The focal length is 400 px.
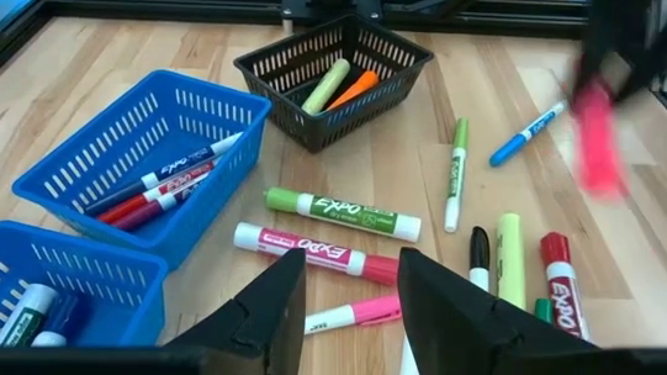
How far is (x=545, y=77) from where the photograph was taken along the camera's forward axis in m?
0.46

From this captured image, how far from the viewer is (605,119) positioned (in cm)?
22.8

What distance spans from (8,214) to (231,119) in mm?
188

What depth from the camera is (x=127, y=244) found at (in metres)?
0.23

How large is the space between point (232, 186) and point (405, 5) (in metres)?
0.36

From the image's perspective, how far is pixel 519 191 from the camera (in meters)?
0.34

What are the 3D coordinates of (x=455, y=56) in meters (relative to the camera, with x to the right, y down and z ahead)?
(0.145, -0.156, 0.485)

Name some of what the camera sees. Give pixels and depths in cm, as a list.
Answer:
- pink marker (598,146): 21.7 cm

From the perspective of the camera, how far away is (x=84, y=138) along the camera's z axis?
0.28m

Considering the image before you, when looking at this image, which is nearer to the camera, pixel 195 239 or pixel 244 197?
pixel 195 239

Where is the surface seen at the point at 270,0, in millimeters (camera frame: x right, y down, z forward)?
(-85, -253, 542)

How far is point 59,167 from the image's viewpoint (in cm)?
26.9

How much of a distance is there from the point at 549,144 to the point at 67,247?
0.40 metres

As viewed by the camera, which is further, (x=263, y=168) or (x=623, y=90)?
(x=263, y=168)

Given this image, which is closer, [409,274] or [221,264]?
[409,274]

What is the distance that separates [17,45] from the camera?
45.0cm

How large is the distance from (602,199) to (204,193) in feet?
1.05

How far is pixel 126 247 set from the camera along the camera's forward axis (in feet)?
0.76
